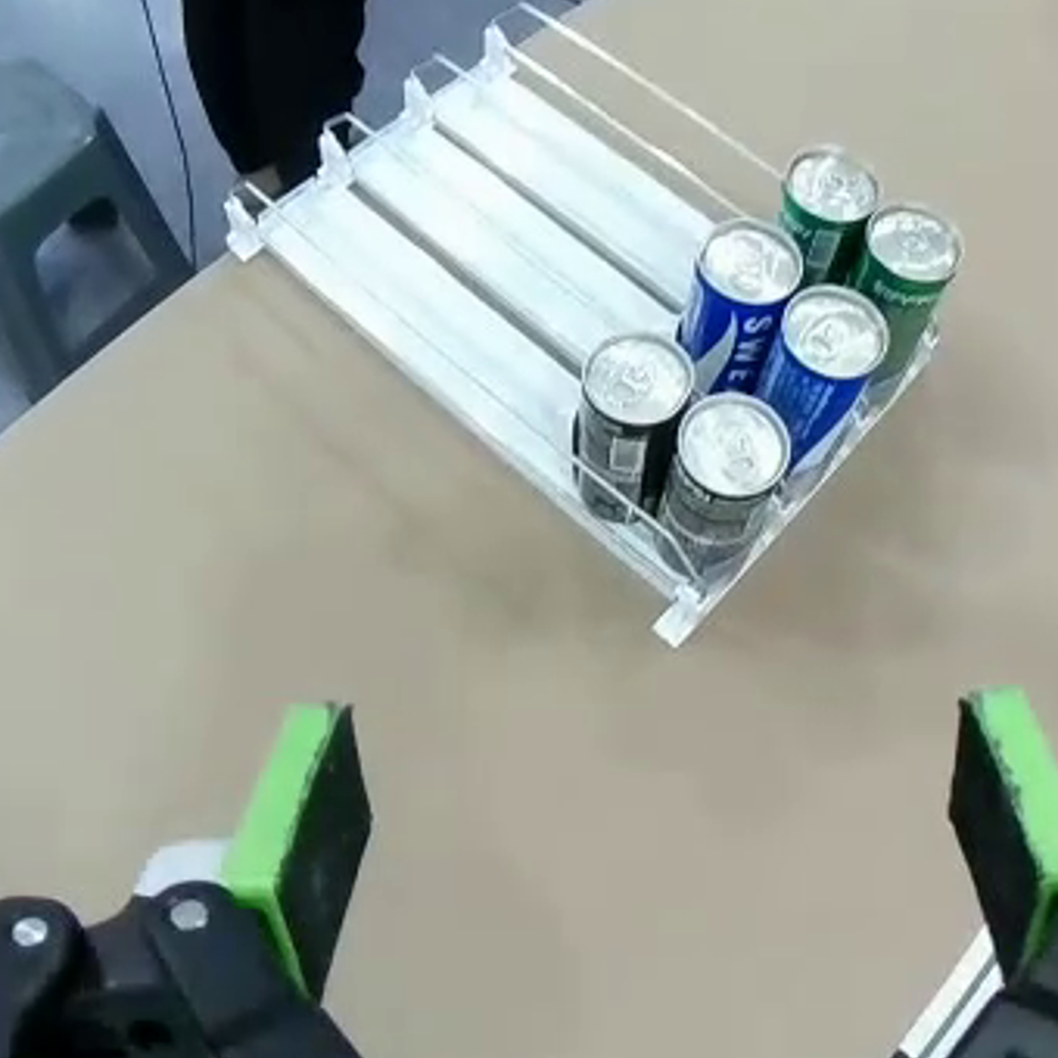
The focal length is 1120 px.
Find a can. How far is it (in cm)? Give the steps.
Position in the image: (751, 266)
Endpoints: (691, 290), (777, 326)
Size in the image = √((777 - 691)² + (326 - 290)²) = 93 px
True size ≈ 4.6 cm
Distance = focal length × true size / size in the image = 1120 × 4.6 / 93 = 55.4 cm
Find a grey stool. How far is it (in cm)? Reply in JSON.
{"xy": [17, 160], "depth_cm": 127.5}
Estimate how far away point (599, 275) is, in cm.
69.5
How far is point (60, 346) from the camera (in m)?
1.44
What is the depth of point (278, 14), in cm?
128.1
